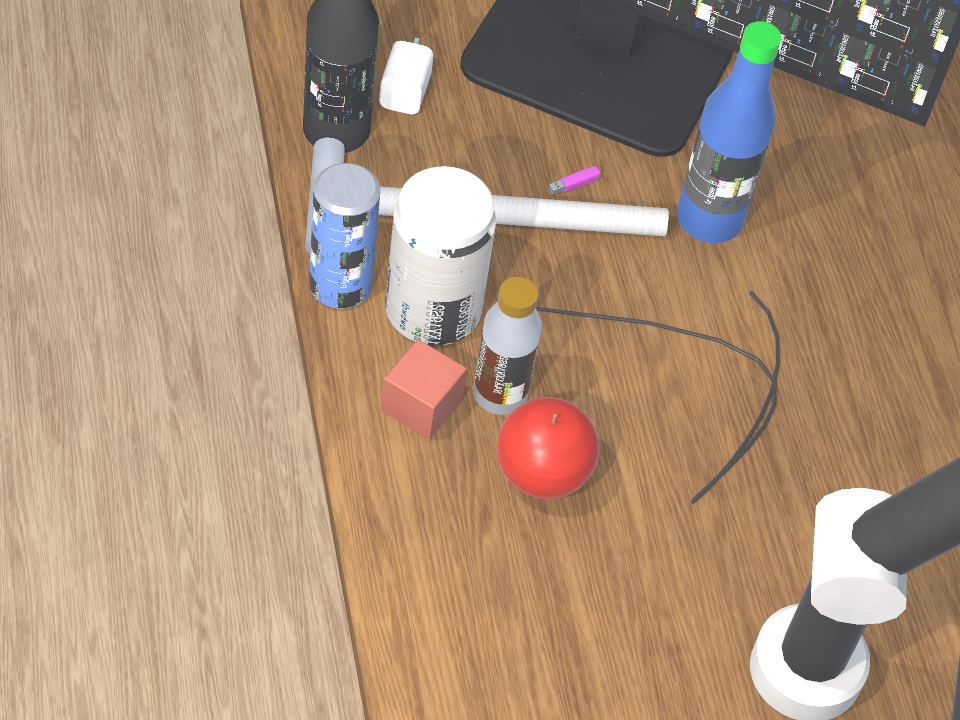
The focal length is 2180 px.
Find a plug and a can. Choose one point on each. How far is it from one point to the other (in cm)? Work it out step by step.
Plug: pixel (575, 180), depth: about 190.9 cm
Can: pixel (343, 235), depth: about 173.3 cm
Offset across the image: about 20.1 cm
Depth offset = 190.9 - 173.3 = 17.6 cm
Distance = sqrt(offset across the image^2 + depth offset^2) = sqrt(20.1^2 + 17.6^2) = 26.7 cm
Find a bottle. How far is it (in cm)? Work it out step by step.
Position in the image: (508, 348)
Edge pixels: (481, 340), (536, 350)
Apparent size = sqrt((536 - 481)^2 + (350 - 340)^2) = 56 px
Real size: about 4.4 cm
Distance from the camera = focal length * real size / apparent size = 2180 * 4.4 / 56 = 171.3 cm
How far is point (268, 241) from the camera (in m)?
2.689
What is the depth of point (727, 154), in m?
1.801
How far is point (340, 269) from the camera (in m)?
1.770
